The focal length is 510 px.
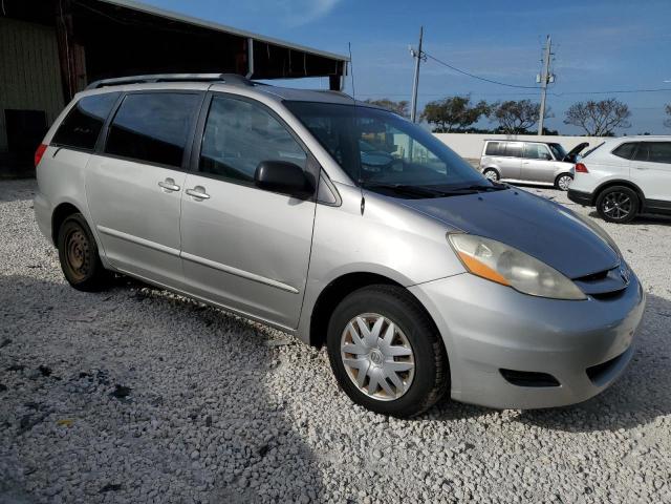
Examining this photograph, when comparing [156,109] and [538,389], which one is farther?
[156,109]

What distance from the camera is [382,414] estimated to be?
8.70 ft

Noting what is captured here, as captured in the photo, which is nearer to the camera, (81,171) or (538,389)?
(538,389)

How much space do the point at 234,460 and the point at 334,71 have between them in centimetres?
1833

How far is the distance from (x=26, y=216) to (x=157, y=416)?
6.44 metres

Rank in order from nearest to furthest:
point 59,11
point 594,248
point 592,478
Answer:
point 592,478 → point 594,248 → point 59,11

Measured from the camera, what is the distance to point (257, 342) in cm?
350

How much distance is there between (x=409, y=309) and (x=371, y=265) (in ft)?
0.93

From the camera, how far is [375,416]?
2.65 meters

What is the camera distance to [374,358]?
2.60 metres

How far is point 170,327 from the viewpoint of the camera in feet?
12.2

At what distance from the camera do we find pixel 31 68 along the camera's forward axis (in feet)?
44.5

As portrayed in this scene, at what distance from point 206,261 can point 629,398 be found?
8.73ft

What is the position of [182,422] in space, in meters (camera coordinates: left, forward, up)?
(0.77, 2.54, -0.86)

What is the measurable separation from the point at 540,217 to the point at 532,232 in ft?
1.07

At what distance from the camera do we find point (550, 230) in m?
2.73

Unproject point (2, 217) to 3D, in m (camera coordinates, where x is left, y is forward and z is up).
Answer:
(4.91, 7.47, 0.50)

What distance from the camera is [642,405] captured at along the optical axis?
2861 millimetres

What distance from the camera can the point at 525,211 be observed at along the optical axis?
116 inches

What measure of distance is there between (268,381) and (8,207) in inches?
294

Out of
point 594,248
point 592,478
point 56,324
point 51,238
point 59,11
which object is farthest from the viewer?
point 59,11

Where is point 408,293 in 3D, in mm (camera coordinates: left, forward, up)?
(-358, 2486, -203)
